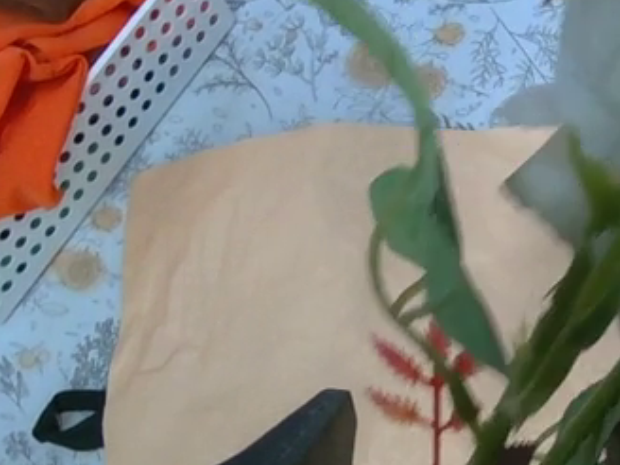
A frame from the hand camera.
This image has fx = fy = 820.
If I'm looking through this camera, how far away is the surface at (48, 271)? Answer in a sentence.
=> I'd say 598 millimeters.
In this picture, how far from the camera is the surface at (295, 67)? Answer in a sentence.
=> It's 591 millimeters away.
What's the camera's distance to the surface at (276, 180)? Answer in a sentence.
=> The surface at (276, 180) sits about 525 millimeters away.
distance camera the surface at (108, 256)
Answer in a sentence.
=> The depth is 588 millimeters.
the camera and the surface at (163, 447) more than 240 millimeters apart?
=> yes
